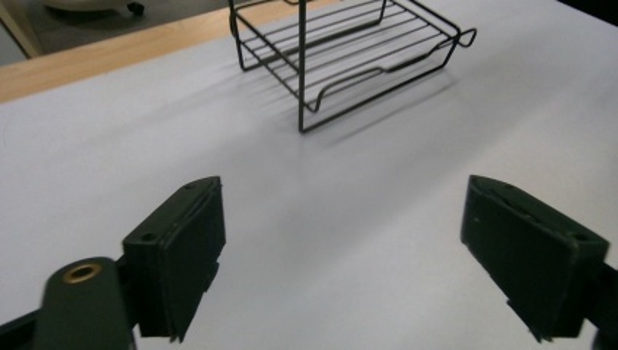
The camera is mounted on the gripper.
How much larger is the depth of pixel (102, 34) than that of pixel (522, 331)? A rough figure will do. 1.21 m.
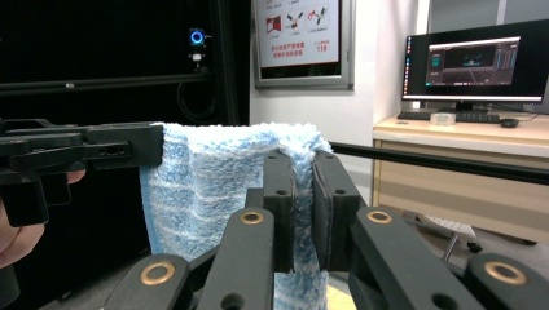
How much larger is the depth of pixel (225, 110) than that of pixel (184, 184)? A rough figure will do. 1.37 m.
